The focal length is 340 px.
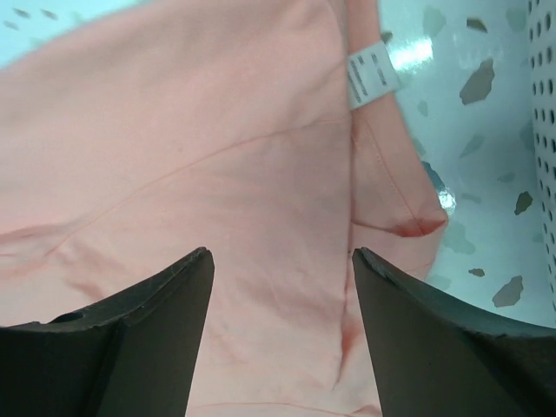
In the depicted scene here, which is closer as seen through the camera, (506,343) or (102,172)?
(506,343)

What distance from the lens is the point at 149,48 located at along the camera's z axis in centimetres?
19.8

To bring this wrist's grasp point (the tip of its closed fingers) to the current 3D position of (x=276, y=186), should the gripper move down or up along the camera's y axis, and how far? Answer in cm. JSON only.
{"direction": "up", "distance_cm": 3.5}

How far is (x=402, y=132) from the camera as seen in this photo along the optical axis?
0.183 metres

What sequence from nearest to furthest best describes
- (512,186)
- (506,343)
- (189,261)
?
(506,343), (189,261), (512,186)

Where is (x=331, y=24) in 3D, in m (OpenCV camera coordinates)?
(0.024, -0.097, 0.175)

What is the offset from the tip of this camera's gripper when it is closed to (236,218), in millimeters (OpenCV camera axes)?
(-30, -15, 70)

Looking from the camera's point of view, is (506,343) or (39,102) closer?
(506,343)

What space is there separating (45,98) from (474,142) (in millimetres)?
264

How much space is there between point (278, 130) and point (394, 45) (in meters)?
0.075

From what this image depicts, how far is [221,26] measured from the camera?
0.186 meters

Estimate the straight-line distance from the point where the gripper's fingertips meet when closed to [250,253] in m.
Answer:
0.079

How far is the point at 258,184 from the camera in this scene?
0.209m

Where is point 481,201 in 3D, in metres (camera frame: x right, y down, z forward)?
(0.107, -0.007, 0.185)

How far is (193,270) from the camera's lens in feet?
0.387

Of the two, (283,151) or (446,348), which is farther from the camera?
(283,151)

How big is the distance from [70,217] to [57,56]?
0.109 metres

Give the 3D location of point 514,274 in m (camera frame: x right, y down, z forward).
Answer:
(0.131, 0.035, 0.193)

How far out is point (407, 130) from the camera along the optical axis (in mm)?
182

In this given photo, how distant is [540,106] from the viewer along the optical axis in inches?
5.64

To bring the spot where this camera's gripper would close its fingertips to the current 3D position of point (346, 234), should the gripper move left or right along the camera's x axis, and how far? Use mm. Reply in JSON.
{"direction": "right", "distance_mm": 38}

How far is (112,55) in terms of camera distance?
0.204 meters

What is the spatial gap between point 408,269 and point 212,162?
0.448 ft

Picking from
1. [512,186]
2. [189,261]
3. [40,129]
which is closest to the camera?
[189,261]

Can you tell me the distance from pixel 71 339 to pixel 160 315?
0.037 metres

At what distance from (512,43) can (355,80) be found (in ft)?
0.243

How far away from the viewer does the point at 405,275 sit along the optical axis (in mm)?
107
